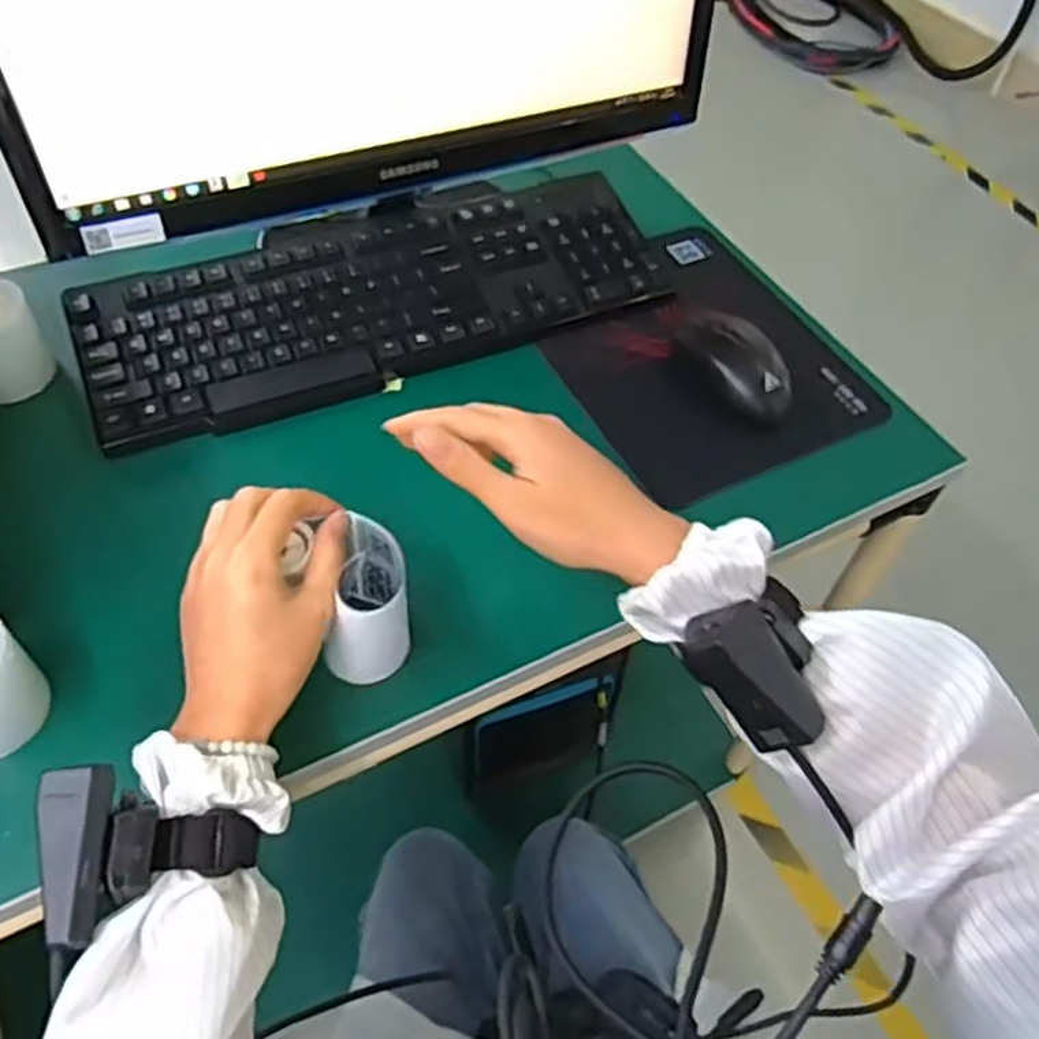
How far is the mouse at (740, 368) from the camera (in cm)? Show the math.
Opposite edges: (689, 315), (785, 416)
Physical span ≈ 10.4 cm
Span in the image = √((785 - 689)² + (416 - 315)²) = 139 px
Focal length ≈ 870 px
Distance = focal length · physical span / span in the image = 870 · 10.4 / 139 = 65.1 cm
